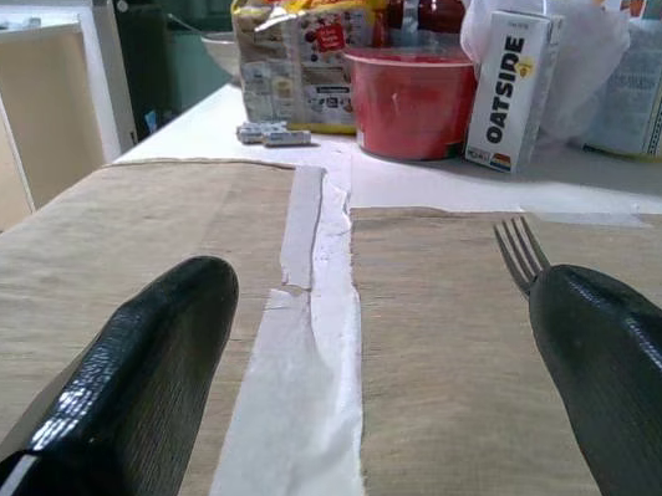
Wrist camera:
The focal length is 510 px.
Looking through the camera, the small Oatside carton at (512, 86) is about 37.7cm away.
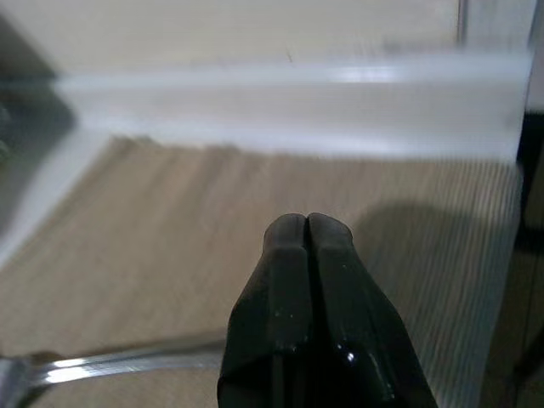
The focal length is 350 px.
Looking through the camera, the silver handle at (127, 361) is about 12.9cm away.
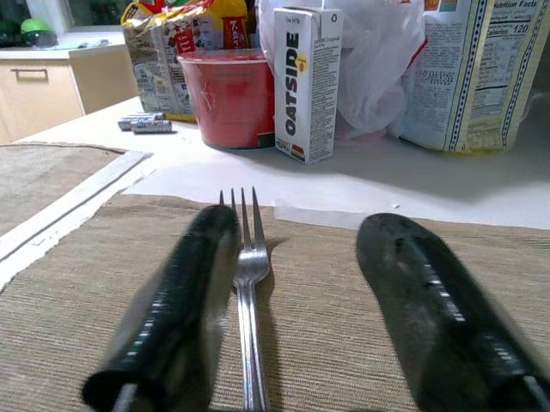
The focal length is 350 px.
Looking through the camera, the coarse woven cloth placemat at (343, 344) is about 13.1cm away.
